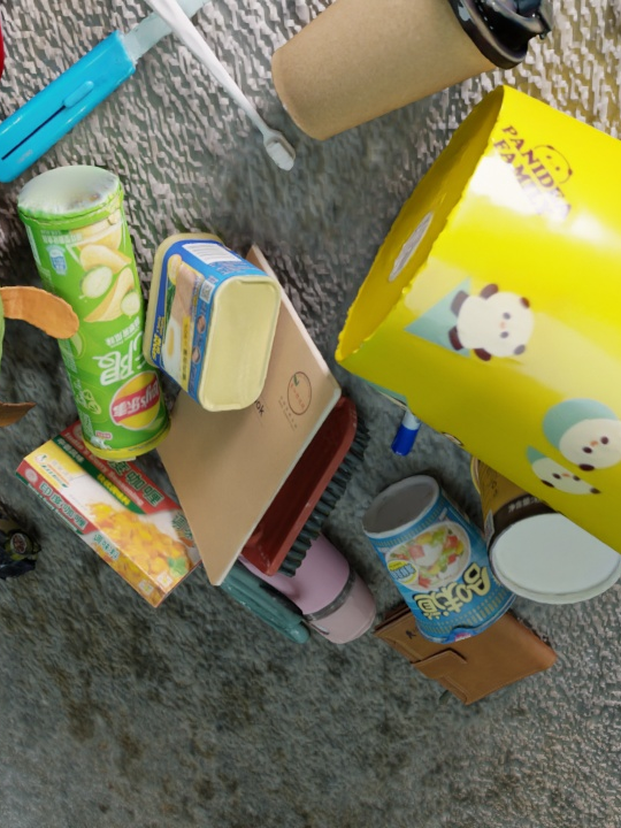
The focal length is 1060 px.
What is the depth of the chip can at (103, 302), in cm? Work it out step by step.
Opposite edges: (58, 167), (142, 455)
Physical size across the line of sight: about 21.7 cm
Size in pixels = sqrt((142 - 58)^2 + (455 - 167)^2) = 300 px
Distance from the camera = focal length * physical size / size in pixels = 1060 * 21.7 / 300 = 76.7 cm
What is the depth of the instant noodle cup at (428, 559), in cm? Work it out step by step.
Opposite edges: (395, 482), (479, 634)
Physical size across the line of sight: about 14.0 cm
Size in pixels = sqrt((479 - 395)^2 + (634 - 482)^2) = 174 px
Distance from the camera = focal length * physical size / size in pixels = 1060 * 14.0 / 174 = 85.3 cm
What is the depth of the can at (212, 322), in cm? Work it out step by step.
Opposite edges: (209, 234), (209, 411)
Physical size across the line of sight: about 12.1 cm
Size in pixels = 411 - 234 = 177 px
Distance from the camera = focal length * physical size / size in pixels = 1060 * 12.1 / 177 = 72.5 cm
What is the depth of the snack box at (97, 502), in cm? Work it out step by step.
Opposite edges: (44, 443), (186, 577)
Physical size across the line of sight: about 15.7 cm
Size in pixels = sqrt((186 - 44)^2 + (577 - 443)^2) = 195 px
Distance from the camera = focal length * physical size / size in pixels = 1060 * 15.7 / 195 = 85.3 cm
